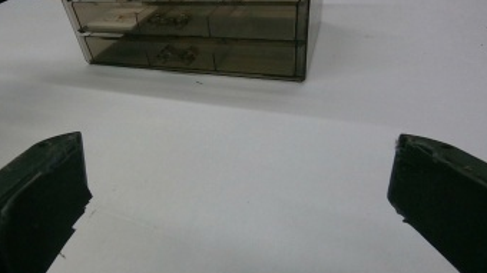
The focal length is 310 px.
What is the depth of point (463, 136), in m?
0.19
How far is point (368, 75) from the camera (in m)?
0.26
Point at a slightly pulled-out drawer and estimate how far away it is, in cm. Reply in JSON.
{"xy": [249, 57], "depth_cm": 26.3}
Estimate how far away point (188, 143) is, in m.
0.22
